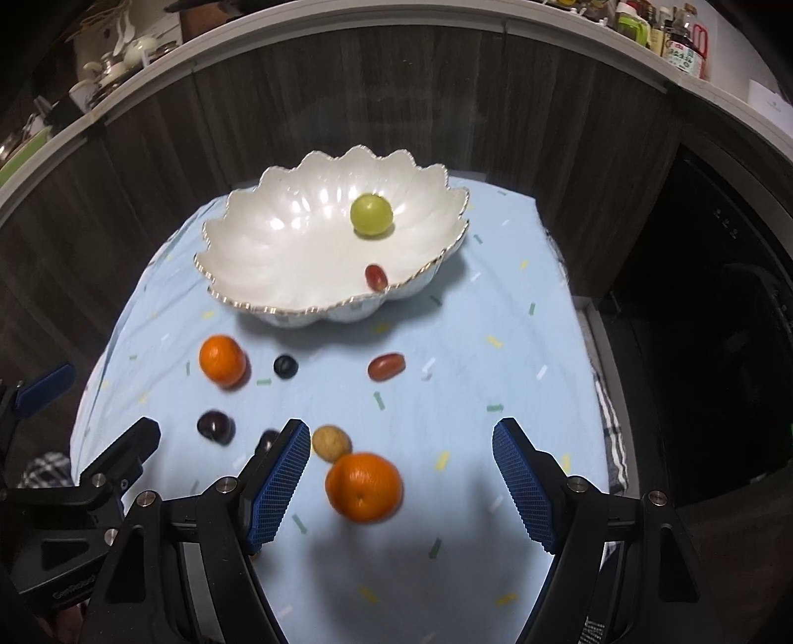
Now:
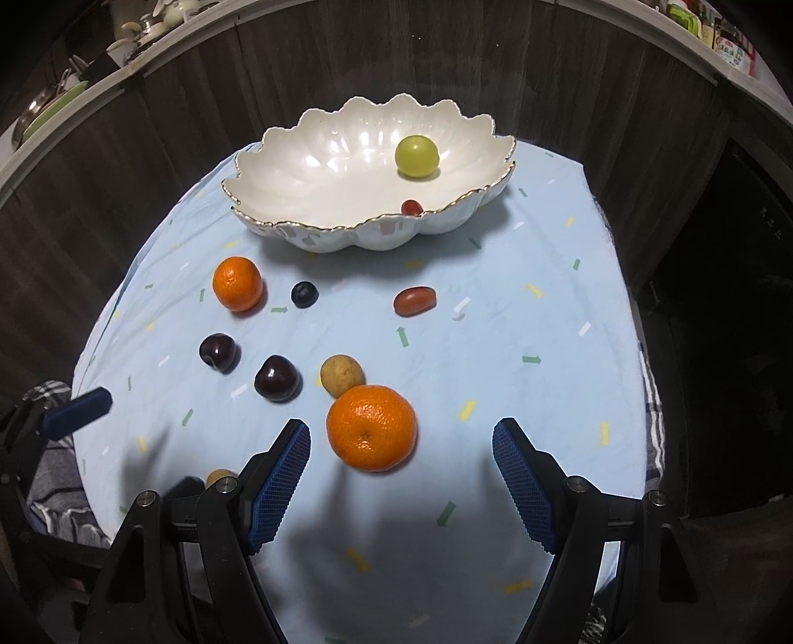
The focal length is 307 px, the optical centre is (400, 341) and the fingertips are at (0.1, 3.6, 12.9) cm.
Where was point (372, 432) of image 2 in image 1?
[366, 493]
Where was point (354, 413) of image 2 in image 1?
[348, 479]
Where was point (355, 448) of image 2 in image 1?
[353, 507]
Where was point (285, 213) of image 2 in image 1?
[256, 283]
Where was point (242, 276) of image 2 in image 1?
[226, 355]
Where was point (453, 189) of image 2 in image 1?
[411, 246]
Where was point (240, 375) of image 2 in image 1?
[238, 446]
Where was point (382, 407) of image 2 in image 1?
[371, 472]
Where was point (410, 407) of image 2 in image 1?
[394, 468]
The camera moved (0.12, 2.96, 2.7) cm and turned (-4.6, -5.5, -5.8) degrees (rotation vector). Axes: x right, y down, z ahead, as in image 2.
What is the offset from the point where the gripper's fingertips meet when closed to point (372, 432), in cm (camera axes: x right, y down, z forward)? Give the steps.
Match in image 1: (366, 493)
Lens distortion: too large to triangulate
Depth ~ 14.4 cm
Right of the camera ~ -1.4 cm
Down from the camera ~ 4.4 cm
From the fingertips = (right, down, depth) - fingertips = (-1.4, 4.4, 14.4) - (0.1, 3.6, 12.9) = (-1.5, 0.8, 1.5) cm
Between the fingers? maybe
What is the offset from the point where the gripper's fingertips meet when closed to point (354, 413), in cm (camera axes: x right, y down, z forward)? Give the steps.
Match in image 1: (348, 479)
Lens distortion: too large to triangulate
Depth ~ 14.8 cm
Right of the camera ~ -2.3 cm
Down from the camera ~ 3.6 cm
From the fingertips = (right, down, depth) - fingertips = (-2.3, 3.6, 14.8) - (0.1, 3.6, 12.9) = (-2.4, 0.0, 1.9) cm
Between the fingers? no
